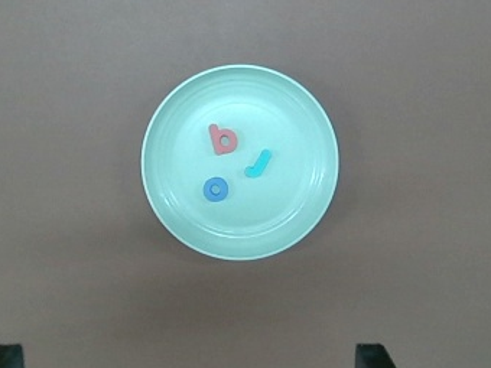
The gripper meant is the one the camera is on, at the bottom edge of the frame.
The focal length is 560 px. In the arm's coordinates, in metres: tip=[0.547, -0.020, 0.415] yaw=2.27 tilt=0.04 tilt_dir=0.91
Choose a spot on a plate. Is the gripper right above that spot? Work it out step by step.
Plate: pixel (240, 146)
Spot straight below the gripper: (213, 152)
Offset right in the picture ≈ 0.027 m
Offset up in the picture ≈ 0.006 m
Picture right, in the arm's axes = (cos(yaw), sin(yaw)) = (cos(2.27), sin(2.27)) = (-0.644, 0.765)
Picture up, in the arm's axes = (-sin(yaw), cos(yaw)) = (-0.765, -0.644)
Move = offset right × picture right + offset up × picture up = 0.027 × (-0.644, 0.765) + 0.006 × (-0.765, -0.644) = (-0.022, 0.017) m
Goal = tip + move = (0.547, -0.020) + (-0.022, 0.017) = (0.525, -0.003) m
Distance to move = √((-0.022)² + 0.017²) = 0.028 m
Lined up (within 0.02 m)? 0.028 ≥ 0.02, so no
